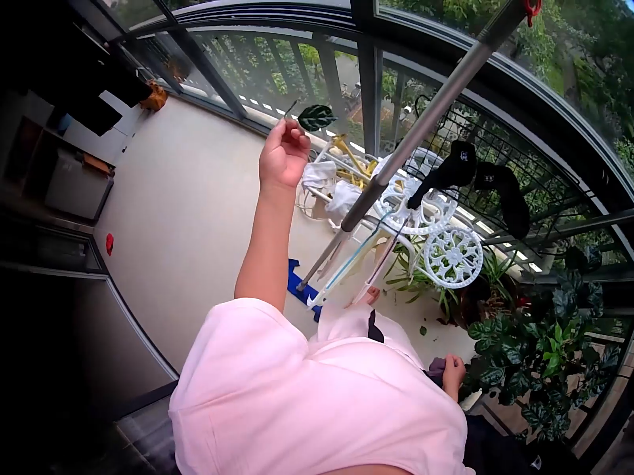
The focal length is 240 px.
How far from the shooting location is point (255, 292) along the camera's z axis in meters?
0.37

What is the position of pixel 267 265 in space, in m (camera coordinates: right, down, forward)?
(-0.075, 0.042, 0.360)

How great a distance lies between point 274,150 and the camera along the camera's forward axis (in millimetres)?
335

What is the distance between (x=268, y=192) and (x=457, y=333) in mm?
1211

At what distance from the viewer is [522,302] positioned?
2.308 feet

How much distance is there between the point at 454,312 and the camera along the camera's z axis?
97.5cm

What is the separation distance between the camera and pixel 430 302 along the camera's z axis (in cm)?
114.8

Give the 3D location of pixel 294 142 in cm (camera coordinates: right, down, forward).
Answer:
(-3.8, -15.2, 37.1)

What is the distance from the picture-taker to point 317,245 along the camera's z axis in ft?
4.62

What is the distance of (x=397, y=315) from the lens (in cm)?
122.7

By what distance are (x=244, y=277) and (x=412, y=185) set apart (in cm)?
40.7

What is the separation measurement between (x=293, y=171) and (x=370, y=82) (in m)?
0.39

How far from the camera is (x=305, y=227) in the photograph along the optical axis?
1.40 m

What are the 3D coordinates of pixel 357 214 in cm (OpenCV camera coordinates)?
(9.2, -5.3, 55.0)

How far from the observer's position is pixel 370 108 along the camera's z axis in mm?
642

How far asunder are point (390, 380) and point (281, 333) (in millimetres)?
137
